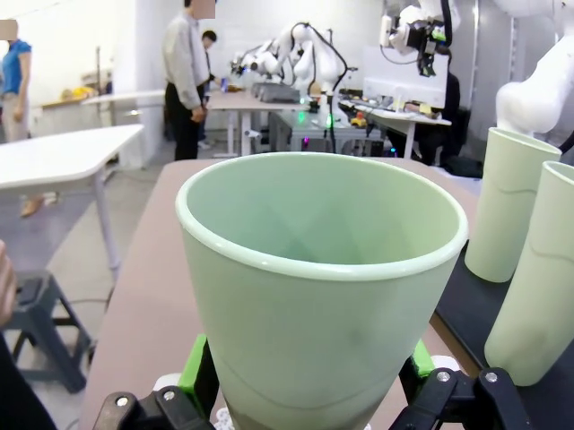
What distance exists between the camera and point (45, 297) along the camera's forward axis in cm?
87.5

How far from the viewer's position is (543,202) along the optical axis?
15.8 cm

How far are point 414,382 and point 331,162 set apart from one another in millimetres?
84

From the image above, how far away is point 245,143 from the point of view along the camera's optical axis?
186.3cm

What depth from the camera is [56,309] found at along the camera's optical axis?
1.234 meters

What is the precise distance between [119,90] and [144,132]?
0.543 m

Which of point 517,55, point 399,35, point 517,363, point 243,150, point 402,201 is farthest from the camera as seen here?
point 517,55

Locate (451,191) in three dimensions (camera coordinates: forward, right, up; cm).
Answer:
(57.3, 31.7, 5.5)

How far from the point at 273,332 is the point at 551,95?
745 mm

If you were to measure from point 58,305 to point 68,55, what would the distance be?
3.982m

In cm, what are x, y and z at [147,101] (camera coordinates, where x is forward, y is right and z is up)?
(295.6, -140.6, 119.8)

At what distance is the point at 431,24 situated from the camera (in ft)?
1.947

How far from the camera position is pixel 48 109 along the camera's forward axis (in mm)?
2962

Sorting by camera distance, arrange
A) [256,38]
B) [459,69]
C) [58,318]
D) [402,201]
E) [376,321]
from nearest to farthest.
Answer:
[376,321] < [402,201] < [58,318] < [459,69] < [256,38]

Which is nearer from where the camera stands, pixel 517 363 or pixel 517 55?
pixel 517 363

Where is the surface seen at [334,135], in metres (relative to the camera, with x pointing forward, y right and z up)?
(1.943, 0.290, 0.516)

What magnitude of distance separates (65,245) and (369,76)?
2.389 meters

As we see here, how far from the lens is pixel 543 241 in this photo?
157 mm

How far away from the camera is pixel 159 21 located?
3279mm

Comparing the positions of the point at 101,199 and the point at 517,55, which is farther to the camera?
the point at 517,55

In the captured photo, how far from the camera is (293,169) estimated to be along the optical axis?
119 mm

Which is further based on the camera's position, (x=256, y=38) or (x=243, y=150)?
(x=256, y=38)

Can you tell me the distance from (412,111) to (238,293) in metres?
2.317
